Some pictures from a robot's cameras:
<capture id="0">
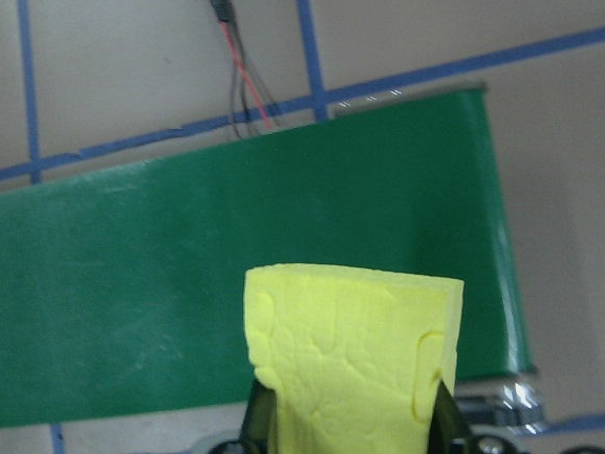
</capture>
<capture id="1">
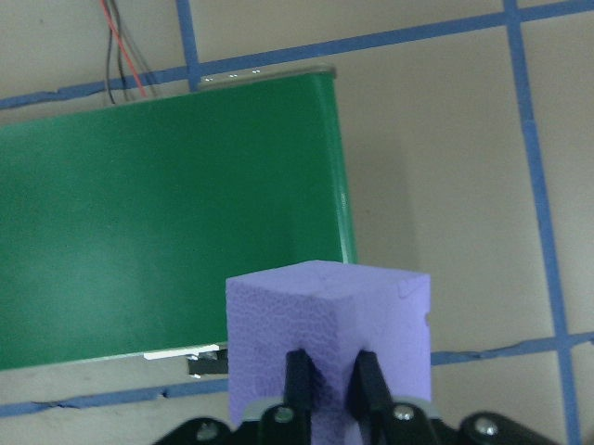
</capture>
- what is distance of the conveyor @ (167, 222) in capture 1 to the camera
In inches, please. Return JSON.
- {"value_in": 10.5}
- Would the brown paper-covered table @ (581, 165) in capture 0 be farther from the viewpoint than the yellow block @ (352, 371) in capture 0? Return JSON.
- {"value": true}
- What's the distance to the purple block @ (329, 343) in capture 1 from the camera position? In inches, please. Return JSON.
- {"value_in": 5.5}
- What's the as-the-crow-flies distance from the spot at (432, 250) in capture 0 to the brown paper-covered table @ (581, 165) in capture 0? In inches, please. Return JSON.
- {"value_in": 5.0}
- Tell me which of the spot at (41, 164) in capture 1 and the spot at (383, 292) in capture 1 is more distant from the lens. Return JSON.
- {"value": "spot at (41, 164) in capture 1"}
